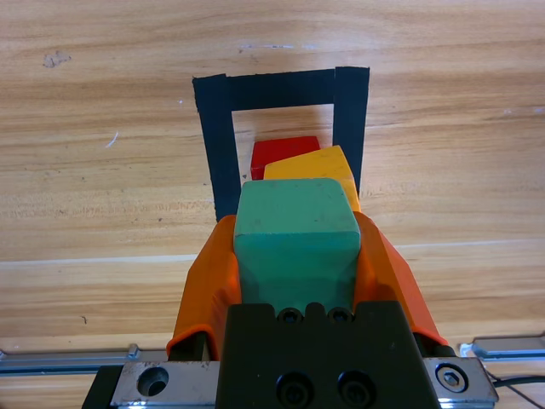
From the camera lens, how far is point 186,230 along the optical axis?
9.88 inches

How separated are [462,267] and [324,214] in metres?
0.210

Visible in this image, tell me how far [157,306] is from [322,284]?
0.727ft

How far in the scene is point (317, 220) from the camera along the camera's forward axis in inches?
4.41

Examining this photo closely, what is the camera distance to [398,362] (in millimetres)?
66

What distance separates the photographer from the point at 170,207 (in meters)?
0.241

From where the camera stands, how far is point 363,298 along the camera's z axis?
0.109 m

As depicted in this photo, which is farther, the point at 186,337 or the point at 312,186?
the point at 312,186

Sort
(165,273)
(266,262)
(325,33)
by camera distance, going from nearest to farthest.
(266,262) < (325,33) < (165,273)

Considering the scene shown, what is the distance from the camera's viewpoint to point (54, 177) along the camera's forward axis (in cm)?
22.9

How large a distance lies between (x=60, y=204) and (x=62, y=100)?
7.8cm

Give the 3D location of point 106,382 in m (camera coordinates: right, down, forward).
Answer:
(-0.037, 0.039, 0.074)

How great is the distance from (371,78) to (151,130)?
138mm

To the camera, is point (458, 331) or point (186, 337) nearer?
point (186, 337)

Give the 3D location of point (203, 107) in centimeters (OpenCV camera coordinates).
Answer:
(-4.2, -6.0, 20.4)

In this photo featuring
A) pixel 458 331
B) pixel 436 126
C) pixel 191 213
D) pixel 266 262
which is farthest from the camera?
pixel 458 331

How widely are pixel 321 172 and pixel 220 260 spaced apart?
7.0 centimetres

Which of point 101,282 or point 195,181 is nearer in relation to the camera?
point 195,181

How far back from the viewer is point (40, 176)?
22.9 centimetres

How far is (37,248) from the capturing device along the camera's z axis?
0.857ft

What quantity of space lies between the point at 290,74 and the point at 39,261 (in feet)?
0.800

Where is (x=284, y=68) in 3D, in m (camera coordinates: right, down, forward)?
(0.008, -0.080, 0.192)

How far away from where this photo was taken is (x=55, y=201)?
0.239 m
